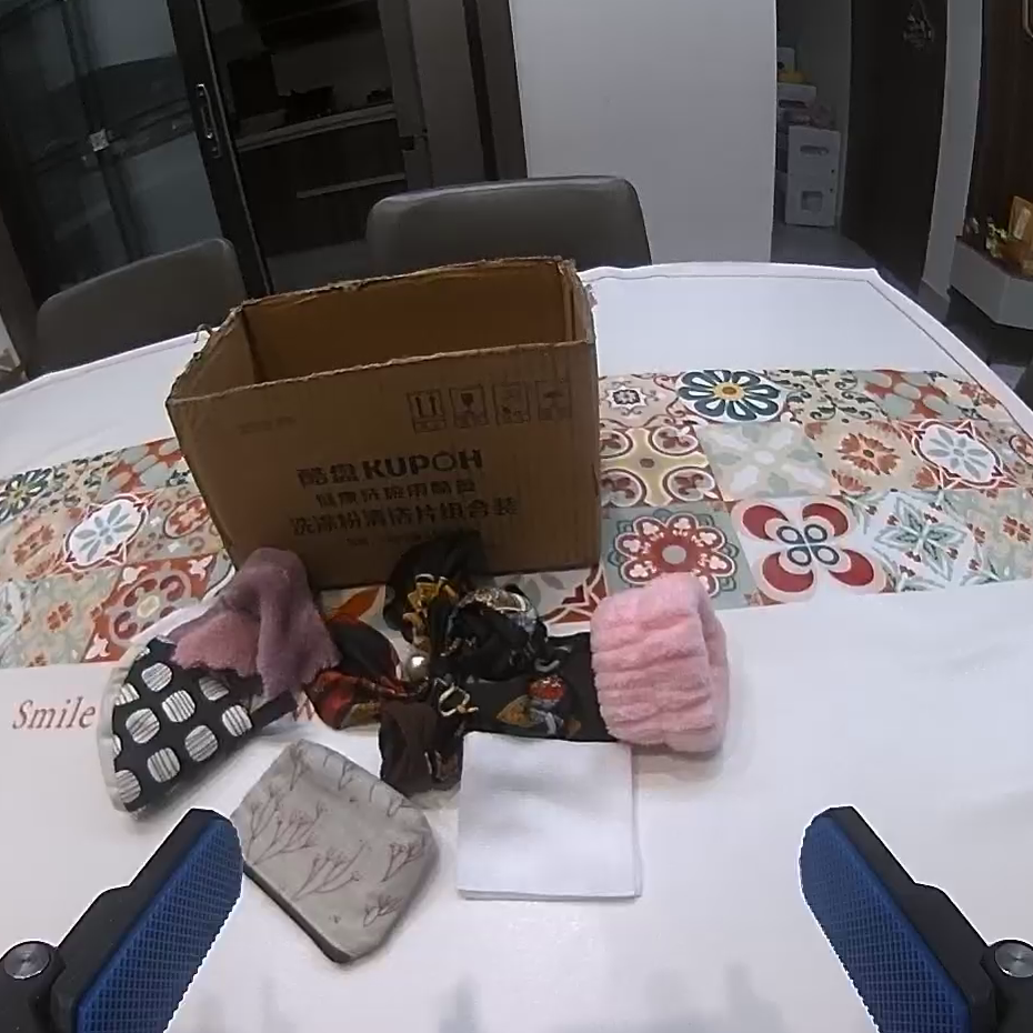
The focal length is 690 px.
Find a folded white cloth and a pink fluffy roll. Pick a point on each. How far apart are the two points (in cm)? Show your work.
Folded white cloth: at (550, 828), depth ≈ 31.1 cm
Pink fluffy roll: at (661, 667), depth ≈ 30.5 cm
Gap across the image ≈ 9.1 cm
Depth gap = 31.1 - 30.5 = 0.6 cm
Straight-line distance = √(gap across the image² + depth gap²) = √(9.1² + 0.6²) = 9.1 cm
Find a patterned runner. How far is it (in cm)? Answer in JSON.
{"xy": [844, 494], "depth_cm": 46.0}
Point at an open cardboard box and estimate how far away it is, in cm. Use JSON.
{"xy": [400, 439], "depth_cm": 35.1}
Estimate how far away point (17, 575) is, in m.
0.500
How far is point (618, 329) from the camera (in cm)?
66.6
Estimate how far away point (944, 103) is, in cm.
180.3
